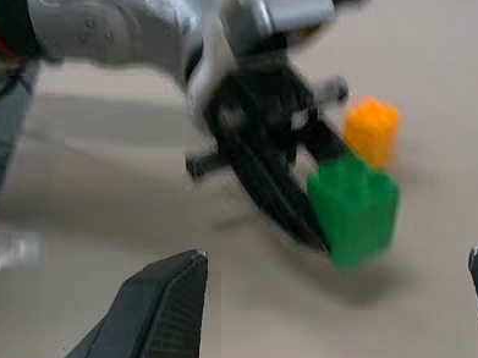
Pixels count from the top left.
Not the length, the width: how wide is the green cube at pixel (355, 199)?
1.6 in.
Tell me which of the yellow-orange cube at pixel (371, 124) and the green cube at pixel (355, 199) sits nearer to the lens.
The green cube.
